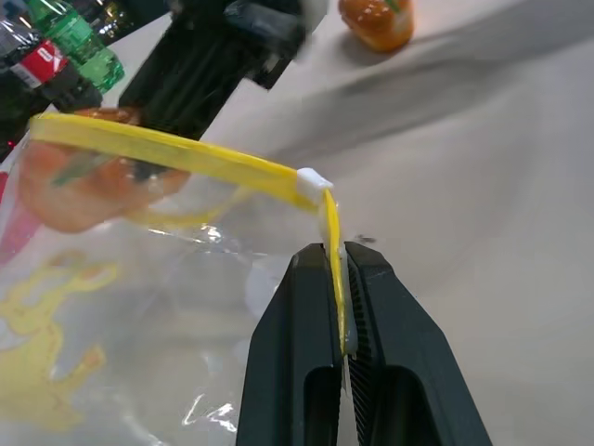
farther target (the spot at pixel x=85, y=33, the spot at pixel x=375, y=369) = spot at pixel x=85, y=33
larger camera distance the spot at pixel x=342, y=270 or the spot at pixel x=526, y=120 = spot at pixel x=526, y=120
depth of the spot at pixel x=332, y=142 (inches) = 8.9
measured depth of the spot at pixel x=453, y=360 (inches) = 2.4
